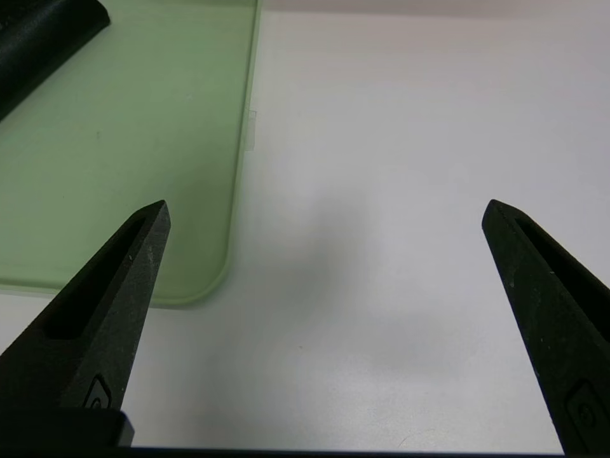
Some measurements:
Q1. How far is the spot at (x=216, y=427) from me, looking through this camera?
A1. 245 millimetres

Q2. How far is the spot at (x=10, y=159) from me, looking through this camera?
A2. 286 millimetres

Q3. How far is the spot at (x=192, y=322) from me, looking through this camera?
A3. 260 millimetres

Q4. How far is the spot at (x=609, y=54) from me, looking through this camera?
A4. 304 millimetres

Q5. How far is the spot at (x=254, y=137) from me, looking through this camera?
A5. 291 millimetres

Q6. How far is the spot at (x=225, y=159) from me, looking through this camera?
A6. 284 millimetres

